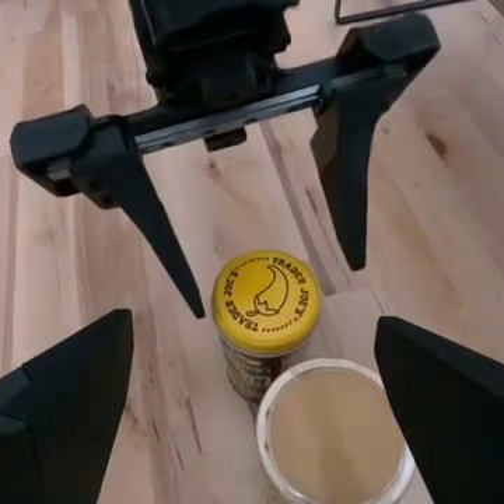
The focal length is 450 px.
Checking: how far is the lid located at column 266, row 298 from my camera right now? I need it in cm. 19.9 centimeters.
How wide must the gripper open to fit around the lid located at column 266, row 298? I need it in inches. 1.8 inches.
